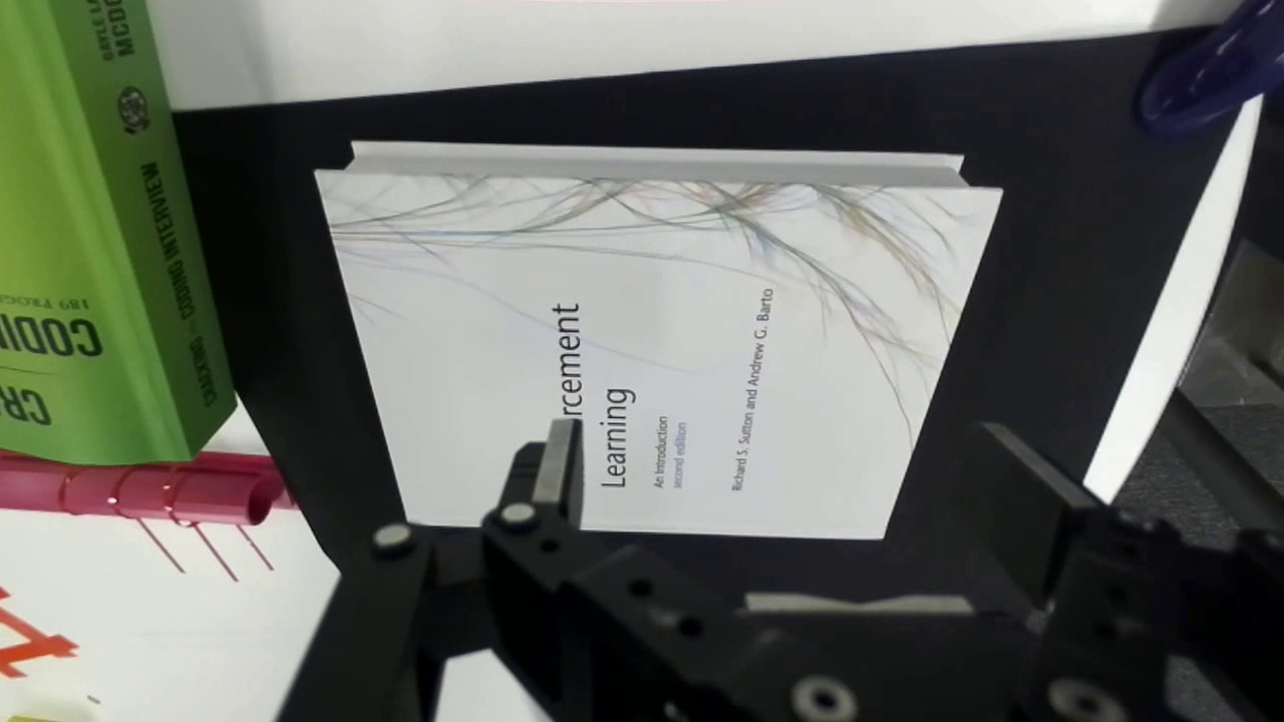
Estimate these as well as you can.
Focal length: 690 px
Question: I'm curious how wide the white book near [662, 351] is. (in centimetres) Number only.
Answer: 23.6

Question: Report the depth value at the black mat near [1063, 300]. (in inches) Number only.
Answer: 11.8

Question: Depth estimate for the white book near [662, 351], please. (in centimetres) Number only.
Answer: 27.8

